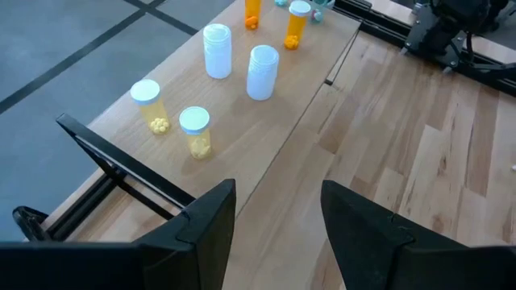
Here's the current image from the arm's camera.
Operator: With only the camera's flash as light, would the white cap at [194, 117] receive more flash light than the orange-yellow bottle at [251, 25]?
Robot: Yes
Operator: In a depth map coloured red for near and blue for far, would the white cap at [194, 117] be redder than the orange-yellow bottle at [251, 25]?
Robot: Yes
